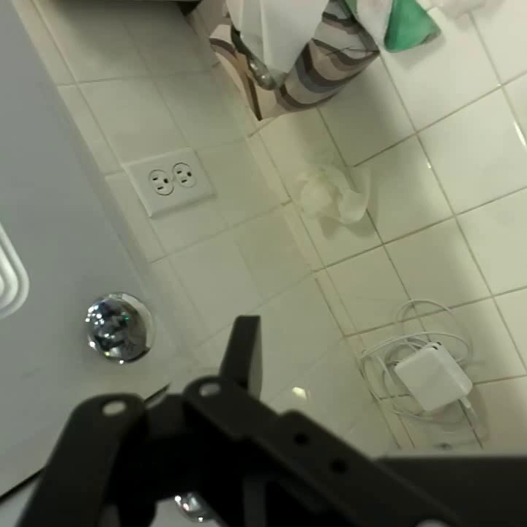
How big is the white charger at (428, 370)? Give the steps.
Physical span ≈ 8.2 cm
Opposite edges: (415, 353), (451, 402)
Span in pixels = √((451 - 415)² + (402 - 353)²) = 61 px
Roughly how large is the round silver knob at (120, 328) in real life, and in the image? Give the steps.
Physical span ≈ 3.0 cm
Opposite edges: (115, 293), (125, 362)
Span in pixels = √((125 - 115)² + (362 - 293)²) = 70 px
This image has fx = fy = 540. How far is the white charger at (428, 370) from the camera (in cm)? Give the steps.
Distance = focal length · physical span / span in pixels = 540 · 8.2 / 61 = 72.6 cm
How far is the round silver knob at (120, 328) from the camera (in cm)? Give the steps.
Distance = focal length · physical span / span in pixels = 540 · 3.0 / 70 = 23.1 cm
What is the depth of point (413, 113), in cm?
63.5
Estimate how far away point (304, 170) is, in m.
0.75
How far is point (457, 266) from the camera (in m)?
0.68
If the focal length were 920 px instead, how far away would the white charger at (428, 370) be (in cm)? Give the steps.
Distance = focal length · physical span / span in pixels = 920 · 8.2 / 61 = 123.7 cm
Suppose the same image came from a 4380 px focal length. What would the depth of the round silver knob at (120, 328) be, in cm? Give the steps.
Distance = focal length · physical span / span in pixels = 4380 · 3.0 / 70 = 187.7 cm
